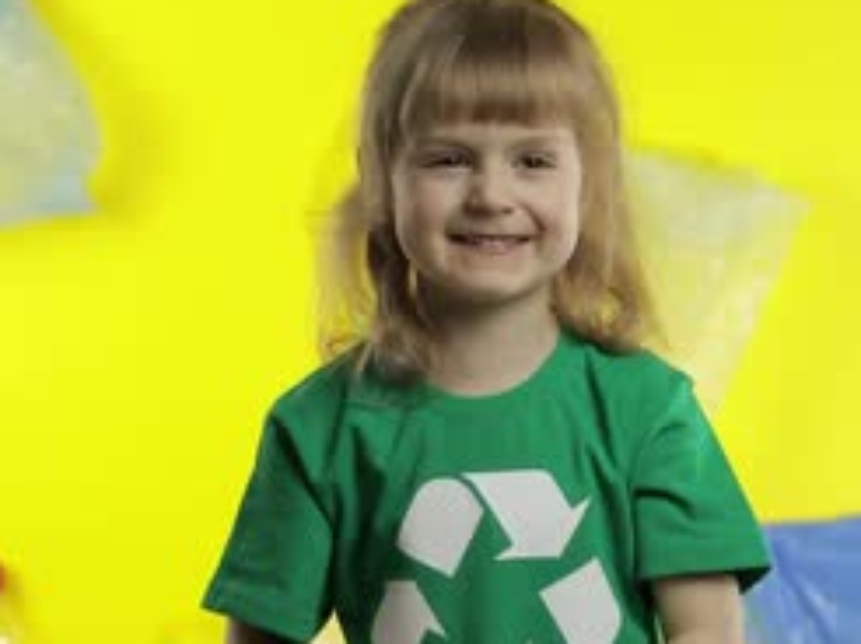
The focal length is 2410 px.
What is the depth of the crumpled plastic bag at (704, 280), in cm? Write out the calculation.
Edges: (714, 163), (714, 412)
Physical size ~ 26.1 cm
Apparent size = 412 - 163 = 249 px
Distance = focal length * physical size / apparent size = 2410 * 26.1 / 249 = 252.6 cm
